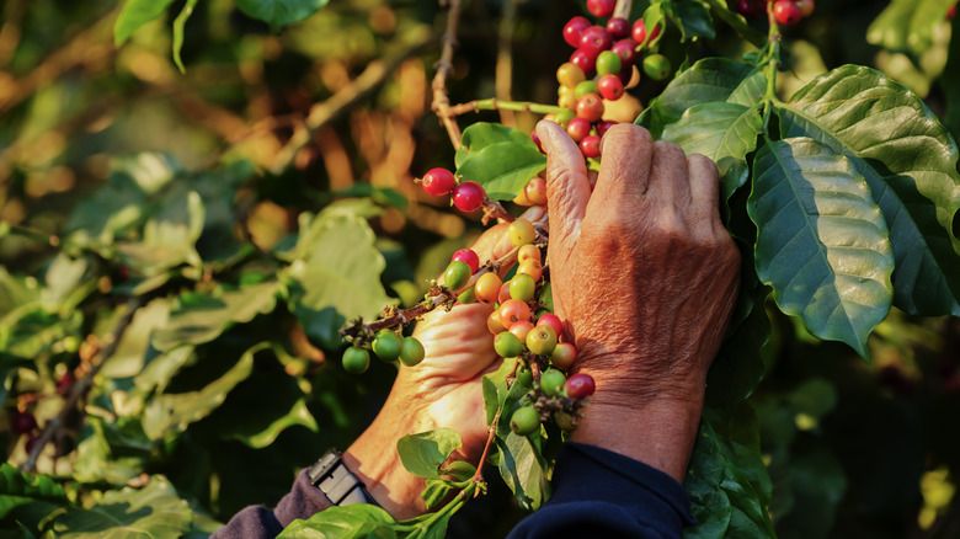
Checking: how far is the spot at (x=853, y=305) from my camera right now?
533 mm
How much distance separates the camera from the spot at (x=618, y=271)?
558 mm
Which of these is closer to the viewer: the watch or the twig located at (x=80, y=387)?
The watch
